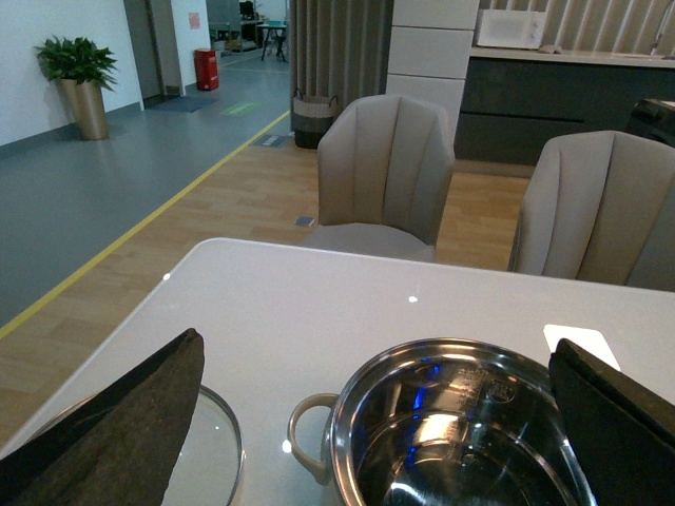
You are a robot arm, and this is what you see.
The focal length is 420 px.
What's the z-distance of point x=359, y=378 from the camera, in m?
0.374

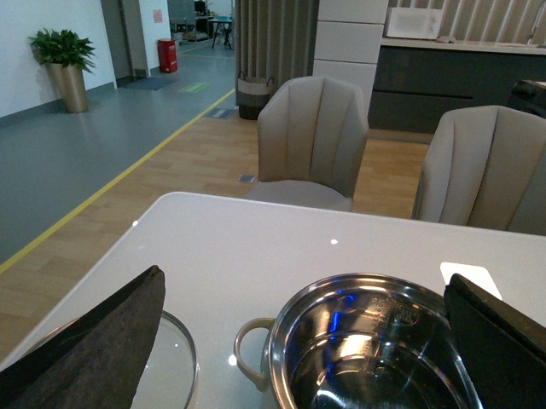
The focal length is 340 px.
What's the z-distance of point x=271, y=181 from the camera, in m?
1.628

